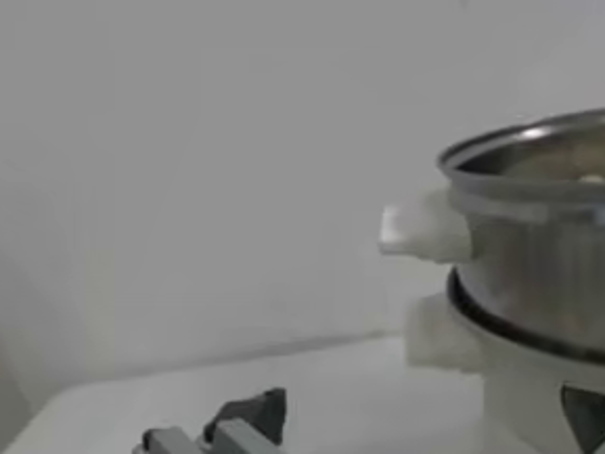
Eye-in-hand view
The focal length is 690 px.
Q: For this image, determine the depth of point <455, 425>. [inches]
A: 20.2 inches
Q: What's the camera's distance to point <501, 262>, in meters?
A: 0.291 meters
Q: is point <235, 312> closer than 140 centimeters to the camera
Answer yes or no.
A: yes
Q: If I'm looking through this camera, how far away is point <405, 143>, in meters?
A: 0.664 meters
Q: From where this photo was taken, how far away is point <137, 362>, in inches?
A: 28.8 inches
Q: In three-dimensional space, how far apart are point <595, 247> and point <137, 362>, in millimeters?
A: 576 millimeters
